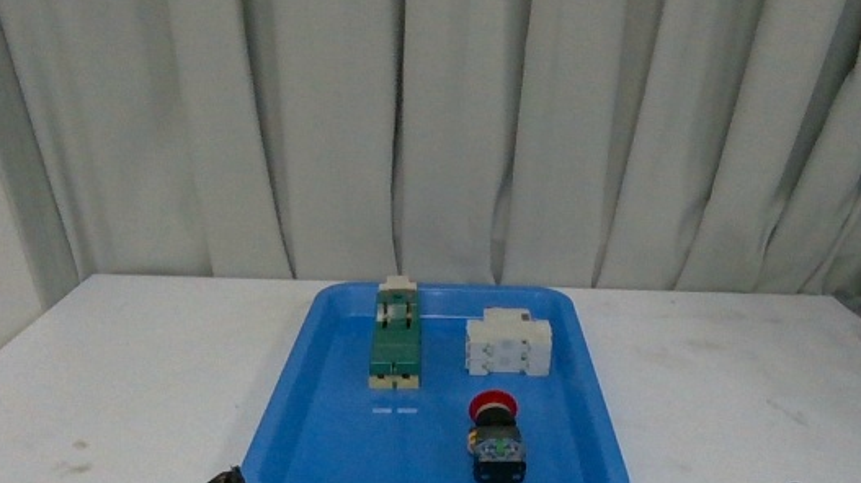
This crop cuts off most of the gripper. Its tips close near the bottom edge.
Question for the scene: gripper goes 630 millimetres ahead in its facing direction — is the button at pixel (497, 439) still beyond it? Answer: Nope
